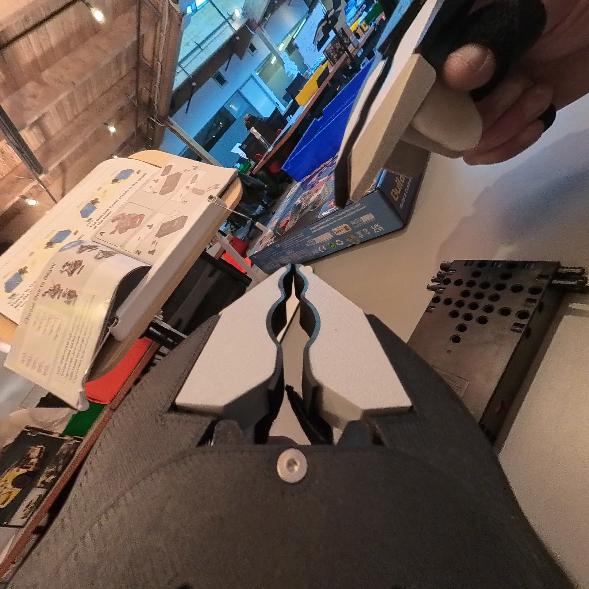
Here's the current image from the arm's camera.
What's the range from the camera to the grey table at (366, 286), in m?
0.28 m

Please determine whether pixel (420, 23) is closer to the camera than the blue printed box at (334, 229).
yes

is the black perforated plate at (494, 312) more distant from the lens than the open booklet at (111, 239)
no

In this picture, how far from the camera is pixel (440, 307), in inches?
7 in

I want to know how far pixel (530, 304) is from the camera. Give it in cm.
13 cm

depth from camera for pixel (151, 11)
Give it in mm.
4007 mm

